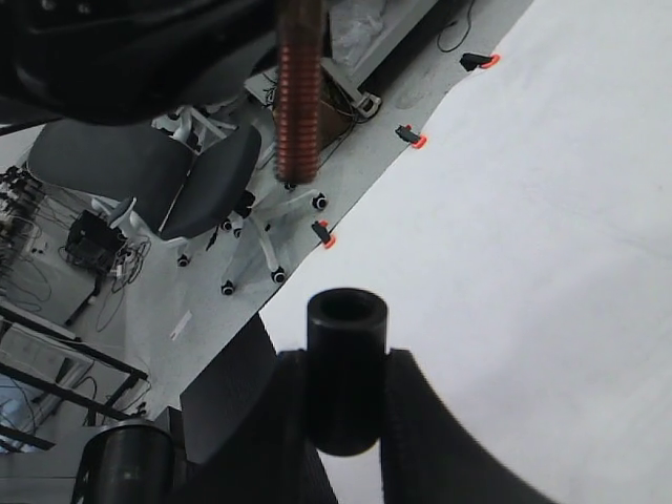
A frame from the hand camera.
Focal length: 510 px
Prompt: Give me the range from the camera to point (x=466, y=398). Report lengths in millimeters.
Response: Its depth is about 392 millimeters.

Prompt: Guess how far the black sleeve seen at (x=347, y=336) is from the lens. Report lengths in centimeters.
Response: That's 10.1 centimeters.

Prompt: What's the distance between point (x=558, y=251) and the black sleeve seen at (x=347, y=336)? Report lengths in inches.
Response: Straight line: 13.8 inches.

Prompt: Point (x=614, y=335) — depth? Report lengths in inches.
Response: I'd estimate 13.5 inches.

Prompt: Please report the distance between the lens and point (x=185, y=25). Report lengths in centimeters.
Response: It's 8.7 centimeters away.

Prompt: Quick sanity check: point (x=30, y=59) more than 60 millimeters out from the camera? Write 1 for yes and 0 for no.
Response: 1

